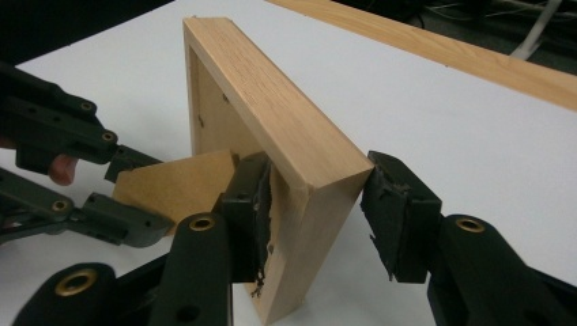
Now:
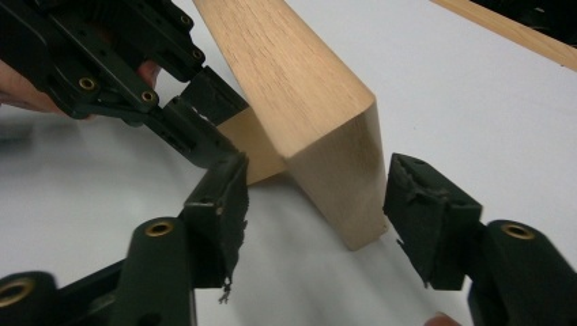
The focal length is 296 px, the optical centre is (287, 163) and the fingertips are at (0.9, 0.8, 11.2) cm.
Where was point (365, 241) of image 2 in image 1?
[280, 314]
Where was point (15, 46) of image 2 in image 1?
out of view
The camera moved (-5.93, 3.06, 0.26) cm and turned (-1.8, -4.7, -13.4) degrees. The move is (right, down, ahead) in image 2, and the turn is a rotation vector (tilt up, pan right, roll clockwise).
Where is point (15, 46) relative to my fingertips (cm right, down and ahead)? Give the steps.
Same point in image 1: out of view, so can't triangulate
Depth ≈ 11.1 cm
Right of the camera = (x - centre x) · depth / focal length = (15 - 287) · 11.1 / 296 = -10.2 cm
Down from the camera = (y - centre y) · depth / focal length = (46 - 163) · 11.1 / 296 = -4.4 cm
From the fingertips = (right, down, depth) - fingertips = (-10.2, -4.4, 11.1) - (0.9, 0.8, 11.2) = (-11.1, -5.2, -0.1) cm
Is that point where the fingertips would close? no
